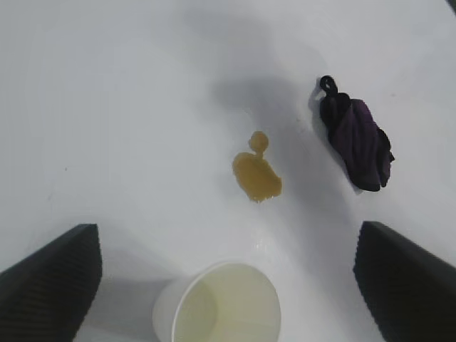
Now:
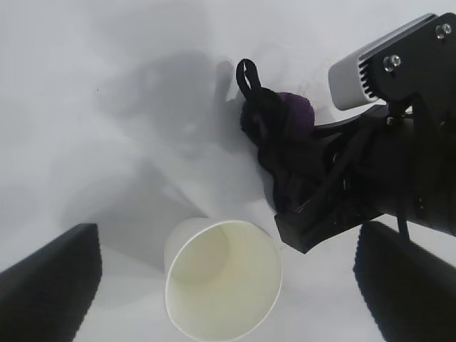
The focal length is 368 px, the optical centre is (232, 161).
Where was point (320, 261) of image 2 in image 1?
[305, 305]
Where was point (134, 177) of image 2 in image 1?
[112, 248]
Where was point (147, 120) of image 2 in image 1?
[119, 190]
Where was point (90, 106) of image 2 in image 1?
[62, 184]
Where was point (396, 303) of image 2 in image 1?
on the gripper
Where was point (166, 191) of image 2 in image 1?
[146, 258]
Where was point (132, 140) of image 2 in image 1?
[106, 211]
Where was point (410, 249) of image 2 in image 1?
on the gripper
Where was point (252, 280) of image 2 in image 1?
[251, 329]
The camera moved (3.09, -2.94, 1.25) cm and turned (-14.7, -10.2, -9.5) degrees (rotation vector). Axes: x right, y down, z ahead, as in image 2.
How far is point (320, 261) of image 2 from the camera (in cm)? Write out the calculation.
Match in image 1: (305, 305)
Lens distortion: small
With the camera's turn undone = (305, 305) rotated by (14.7, 10.2, 9.5) degrees = (352, 223)
Disparity in y = 223 − 261 = -38 px
Pixels from centre = 223 − 161 = 62 px
Depth = (focal length × move down − pixels from centre × move ahead) ÷ disparity = (368 × (-2.94) − 62 × 1.25) ÷ (-38) = (-1081.92 − 77.5) ÷ (-38) = -1159.42 ÷ (-38) = 30.5 cm
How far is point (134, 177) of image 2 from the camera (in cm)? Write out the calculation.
Match in image 1: (112, 248)
Lens distortion: small
With the camera's turn undone = (112, 248) rotated by (14.7, 10.2, 9.5) degrees = (179, 136)
Disparity in x = 179 − 134 = 45 px
Pixels from centre = 179 − 232 = -53 px
Depth = (focal length × move right − pixels from centre × move ahead) ÷ disparity = (368 × 3.09 − (-53) × 1.25) ÷ 45 = (1137.12 − (-66.25)) ÷ 45 = 1203.37 ÷ 45 = 26.7 cm
